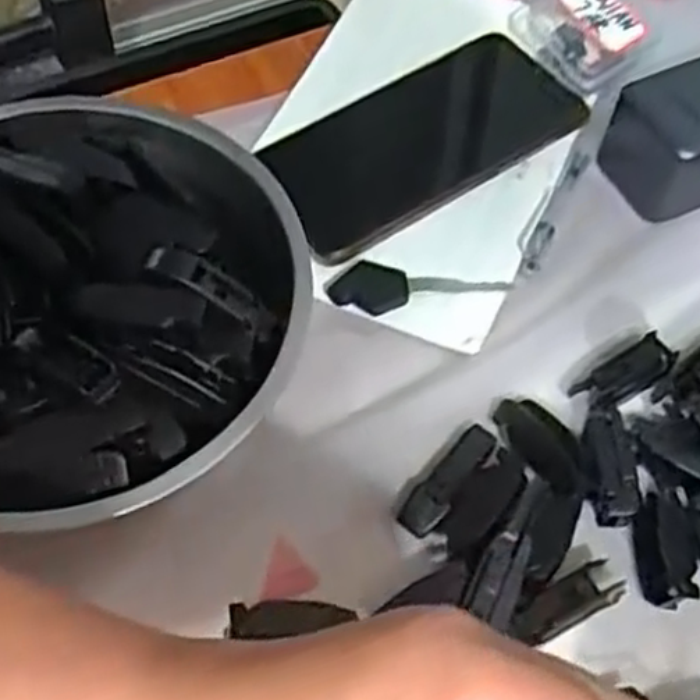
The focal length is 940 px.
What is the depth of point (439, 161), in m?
0.47
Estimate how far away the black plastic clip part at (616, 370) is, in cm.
41.8
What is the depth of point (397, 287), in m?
0.43
